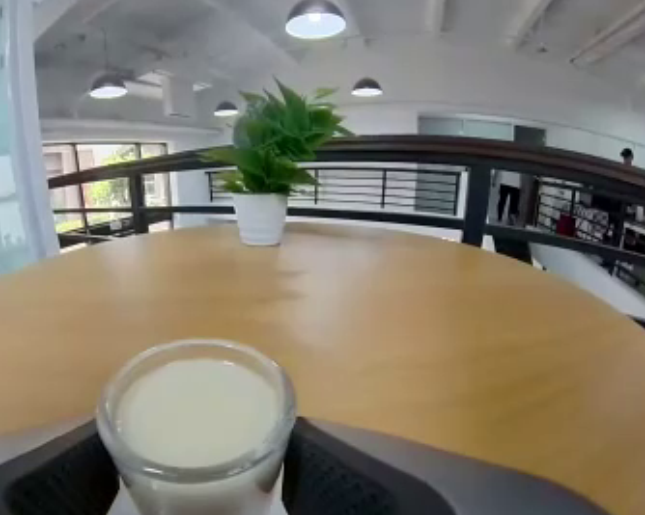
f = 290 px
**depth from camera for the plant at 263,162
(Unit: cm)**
I'd estimate 49.3 cm.

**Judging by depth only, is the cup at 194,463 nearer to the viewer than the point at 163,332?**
yes

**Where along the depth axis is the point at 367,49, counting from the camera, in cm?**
Looks like 548.3 cm.

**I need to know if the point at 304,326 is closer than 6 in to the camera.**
no

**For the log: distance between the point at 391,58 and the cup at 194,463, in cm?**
About 692.1 cm.

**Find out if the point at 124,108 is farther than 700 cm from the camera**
no

